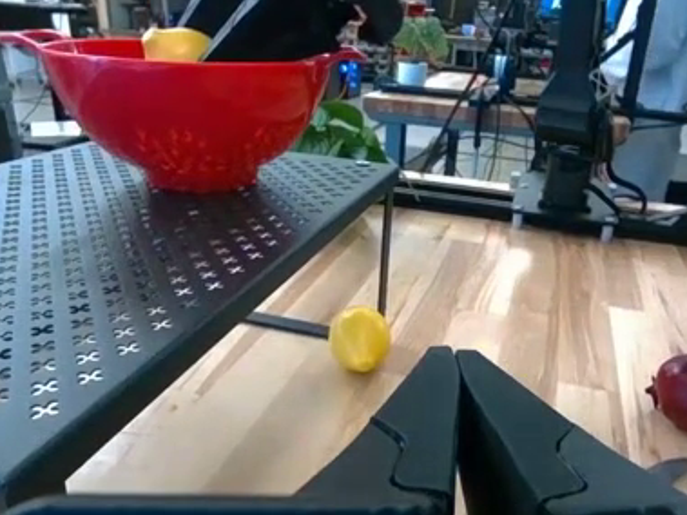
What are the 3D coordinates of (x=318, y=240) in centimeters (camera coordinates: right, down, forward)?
(-1.1, -0.8, 28.4)

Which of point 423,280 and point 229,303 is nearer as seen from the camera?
point 229,303

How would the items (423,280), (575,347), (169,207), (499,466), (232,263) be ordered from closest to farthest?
(499,466)
(232,263)
(169,207)
(575,347)
(423,280)

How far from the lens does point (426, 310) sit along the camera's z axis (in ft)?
1.662

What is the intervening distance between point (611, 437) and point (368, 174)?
0.749ft

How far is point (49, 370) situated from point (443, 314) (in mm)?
368

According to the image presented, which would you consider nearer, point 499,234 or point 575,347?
point 575,347

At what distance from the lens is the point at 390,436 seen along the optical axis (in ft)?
0.227

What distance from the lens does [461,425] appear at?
8.3cm

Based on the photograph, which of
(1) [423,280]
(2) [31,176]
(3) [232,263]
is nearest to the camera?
(3) [232,263]

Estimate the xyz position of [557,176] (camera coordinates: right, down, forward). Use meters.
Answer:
(0.259, -0.098, 0.693)

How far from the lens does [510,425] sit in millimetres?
72

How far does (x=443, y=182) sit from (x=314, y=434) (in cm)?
51.4

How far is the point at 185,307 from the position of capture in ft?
0.684

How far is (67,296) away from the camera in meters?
0.217

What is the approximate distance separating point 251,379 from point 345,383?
0.211 ft

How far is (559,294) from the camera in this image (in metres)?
0.537

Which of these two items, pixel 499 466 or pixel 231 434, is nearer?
pixel 499 466

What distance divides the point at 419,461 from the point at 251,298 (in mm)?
169

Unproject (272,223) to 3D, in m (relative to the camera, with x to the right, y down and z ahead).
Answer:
(-0.033, -0.016, 0.290)

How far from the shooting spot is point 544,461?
2.43 inches

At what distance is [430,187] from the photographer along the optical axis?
78.4cm

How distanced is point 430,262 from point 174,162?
34.6 cm
